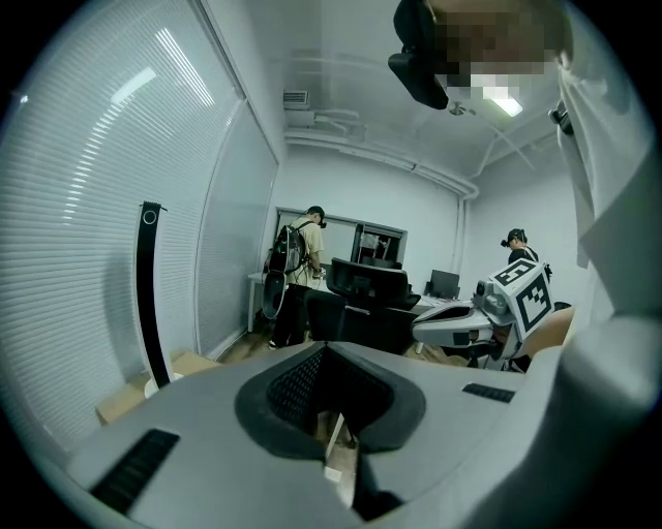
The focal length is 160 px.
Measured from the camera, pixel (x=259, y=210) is 1.81 m away.
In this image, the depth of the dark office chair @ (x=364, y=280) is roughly 0.51 m.
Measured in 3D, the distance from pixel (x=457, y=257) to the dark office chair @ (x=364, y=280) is 3.07 m.
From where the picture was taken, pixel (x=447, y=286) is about 2.31 m away.
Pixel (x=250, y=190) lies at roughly 1.49 m from the camera.
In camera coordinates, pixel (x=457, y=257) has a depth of 2.49 m.
